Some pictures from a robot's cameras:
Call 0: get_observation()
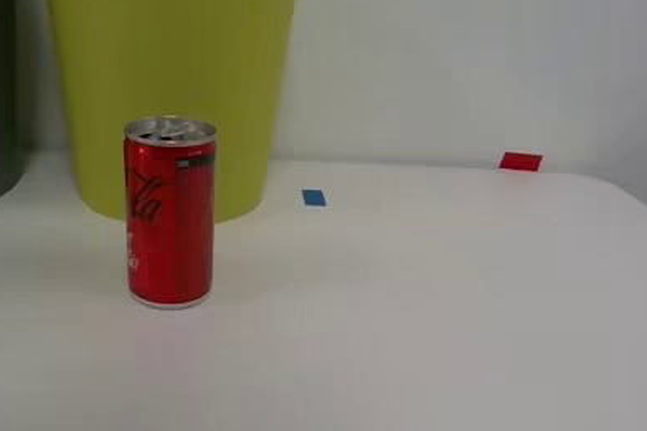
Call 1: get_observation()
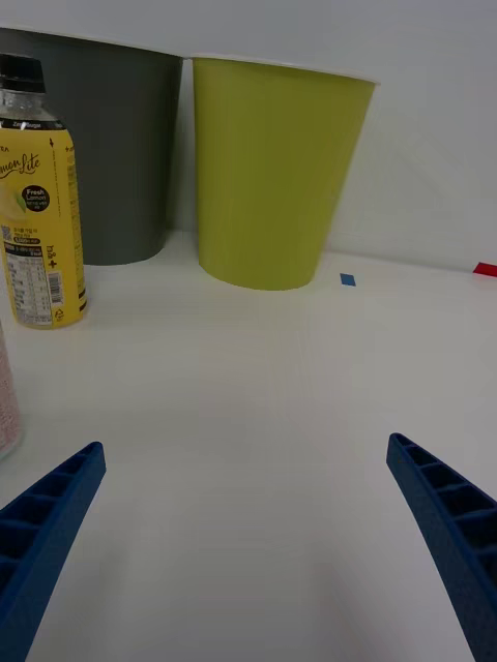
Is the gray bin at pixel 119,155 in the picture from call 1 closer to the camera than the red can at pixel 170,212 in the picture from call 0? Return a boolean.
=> false
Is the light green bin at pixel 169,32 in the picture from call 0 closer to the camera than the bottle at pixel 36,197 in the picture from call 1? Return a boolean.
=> false
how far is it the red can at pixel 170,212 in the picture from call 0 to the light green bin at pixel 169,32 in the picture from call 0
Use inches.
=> 5.6 in
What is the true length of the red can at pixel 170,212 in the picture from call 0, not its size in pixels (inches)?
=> 4.4 in
